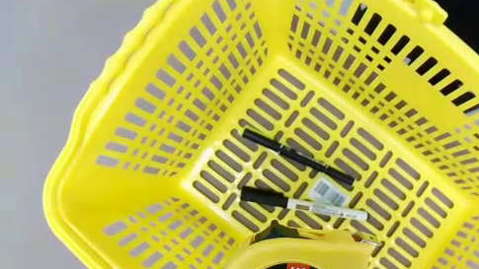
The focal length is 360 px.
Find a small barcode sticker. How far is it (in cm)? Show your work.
Pixel: (325, 192)
Edge pixels: (313, 186), (344, 202)
Apparent size = √((344 − 313)² + (202 − 186)²) = 35 px
Real size ≈ 3.8 cm
Depth = focal length × real size / apparent size = 360 × 3.8 / 35 = 39.1 cm
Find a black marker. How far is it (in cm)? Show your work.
Pixel: (250, 134)
Edge pixels: (243, 131), (352, 181)
Apparent size = √((352 − 243)² + (181 − 131)²) = 120 px
Real size ≈ 12.5 cm
Depth = focal length × real size / apparent size = 360 × 12.5 / 120 = 37.5 cm
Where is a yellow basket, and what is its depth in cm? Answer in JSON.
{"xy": [294, 40], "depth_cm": 32.8}
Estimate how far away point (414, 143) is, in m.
0.357
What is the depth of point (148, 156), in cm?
28.6
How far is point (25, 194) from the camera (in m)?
0.388
